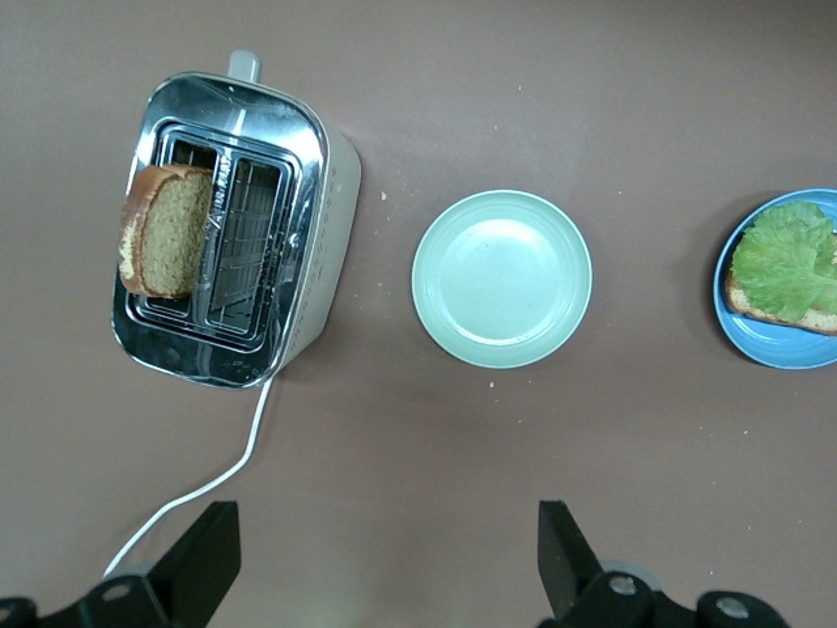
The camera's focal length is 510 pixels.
<question>Which lateral direction should the end effector move to get clear of the plate located at (x=501, y=264)?</question>
<answer>Left</answer>
<question>Determine whether the toaster must move left or right to become horizontally centred in the image.</question>
<answer>Right</answer>
<question>Is the bread slice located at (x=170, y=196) farther than 0.7 m from the gripper's fingertips by straight-line distance? Yes or no?</question>
<answer>No</answer>
<question>To avoid the plate located at (x=501, y=264), does the gripper need to move down or up in the image?</question>
<answer>Down</answer>
<question>From the camera's point of view, does the plate located at (x=501, y=264) need to move closer or farther to get to the bread slice?</question>
<answer>Closer</answer>
<question>depth relative to the camera, the toaster vs the plate located at (x=501, y=264): farther or closer?</question>
<answer>Closer</answer>
<question>Should the gripper move up or down in the image if it needs to get closer to the toaster?</question>
<answer>Up</answer>
